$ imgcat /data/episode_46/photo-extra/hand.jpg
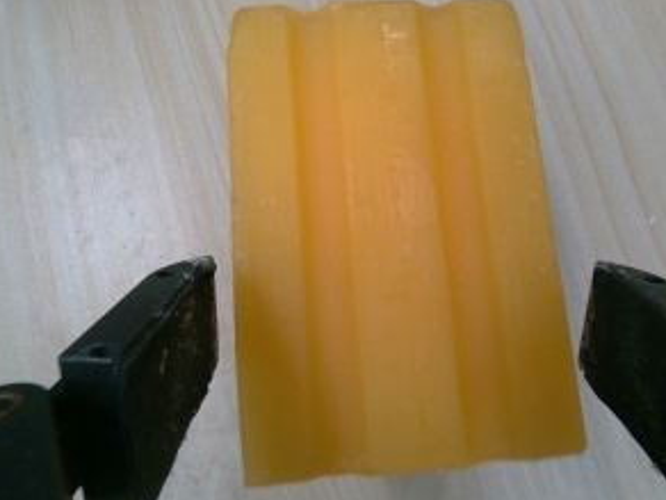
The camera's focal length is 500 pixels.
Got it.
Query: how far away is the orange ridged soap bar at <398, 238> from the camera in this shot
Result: 105 mm
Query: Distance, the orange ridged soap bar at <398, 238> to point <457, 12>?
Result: 55 mm
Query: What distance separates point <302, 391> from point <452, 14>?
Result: 91 mm
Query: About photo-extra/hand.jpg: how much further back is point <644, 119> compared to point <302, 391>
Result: 96 mm
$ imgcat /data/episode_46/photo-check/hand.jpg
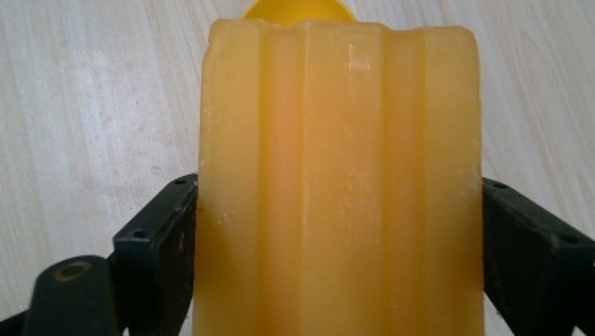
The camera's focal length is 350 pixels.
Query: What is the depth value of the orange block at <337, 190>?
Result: 80 mm
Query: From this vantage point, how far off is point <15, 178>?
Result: 194 mm
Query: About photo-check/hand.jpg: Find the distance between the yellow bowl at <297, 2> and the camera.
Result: 156 mm
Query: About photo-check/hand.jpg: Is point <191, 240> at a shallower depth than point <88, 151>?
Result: yes
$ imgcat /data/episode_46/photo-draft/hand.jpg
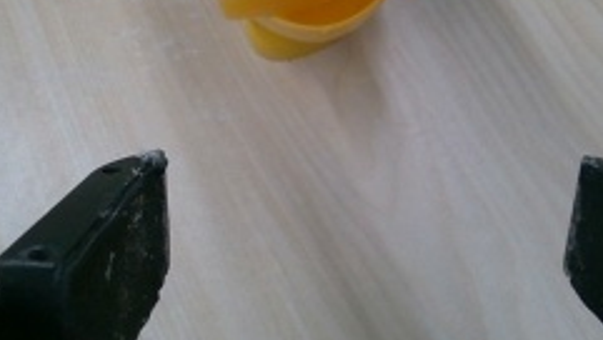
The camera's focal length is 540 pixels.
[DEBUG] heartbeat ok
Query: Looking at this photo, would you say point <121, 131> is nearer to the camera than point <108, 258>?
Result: no
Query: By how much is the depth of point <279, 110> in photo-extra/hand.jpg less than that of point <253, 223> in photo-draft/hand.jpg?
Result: 83 mm
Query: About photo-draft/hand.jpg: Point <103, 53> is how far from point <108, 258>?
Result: 160 mm
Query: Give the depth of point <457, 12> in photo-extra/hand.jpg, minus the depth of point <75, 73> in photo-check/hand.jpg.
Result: -90 mm
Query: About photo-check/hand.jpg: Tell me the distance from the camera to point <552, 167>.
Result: 212 mm
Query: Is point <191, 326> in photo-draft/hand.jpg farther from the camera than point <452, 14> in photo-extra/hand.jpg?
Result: yes
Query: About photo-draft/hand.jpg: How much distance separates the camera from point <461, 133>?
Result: 202 mm
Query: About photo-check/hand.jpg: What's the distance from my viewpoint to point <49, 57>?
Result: 203 mm
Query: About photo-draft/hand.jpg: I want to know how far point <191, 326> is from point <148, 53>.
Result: 105 mm
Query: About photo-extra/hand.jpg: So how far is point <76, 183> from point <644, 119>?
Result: 232 mm
